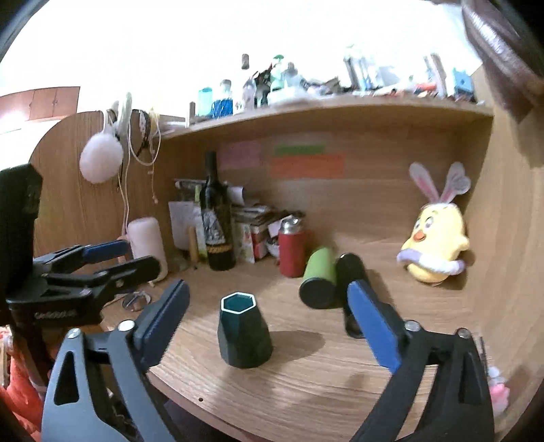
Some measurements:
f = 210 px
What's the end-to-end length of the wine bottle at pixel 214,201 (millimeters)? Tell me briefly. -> It comes to about 297 mm.
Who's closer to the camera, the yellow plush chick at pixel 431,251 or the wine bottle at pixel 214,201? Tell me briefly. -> The yellow plush chick sits closer.
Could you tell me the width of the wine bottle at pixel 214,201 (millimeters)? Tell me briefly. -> 70 mm
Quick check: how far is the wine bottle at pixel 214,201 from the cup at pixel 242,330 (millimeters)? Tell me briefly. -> roughly 330 mm
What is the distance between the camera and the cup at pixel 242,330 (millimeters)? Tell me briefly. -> I'd say 222 mm.
